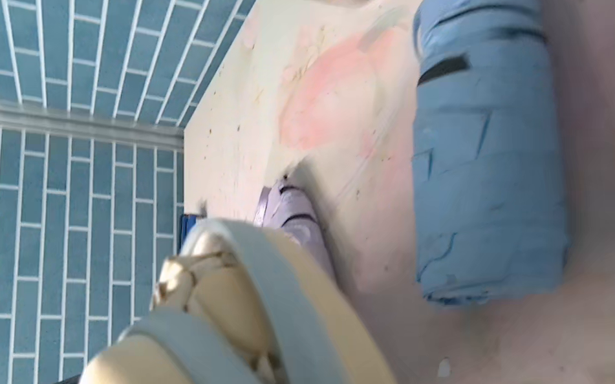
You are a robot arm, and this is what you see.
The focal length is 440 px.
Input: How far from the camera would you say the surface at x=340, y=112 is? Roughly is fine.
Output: About 389 mm.
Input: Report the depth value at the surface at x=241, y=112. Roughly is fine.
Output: Around 585 mm.
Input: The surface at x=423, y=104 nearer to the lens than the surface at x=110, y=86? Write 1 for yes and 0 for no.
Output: 1
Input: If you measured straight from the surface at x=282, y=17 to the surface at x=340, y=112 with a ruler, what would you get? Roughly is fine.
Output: It's about 171 mm.
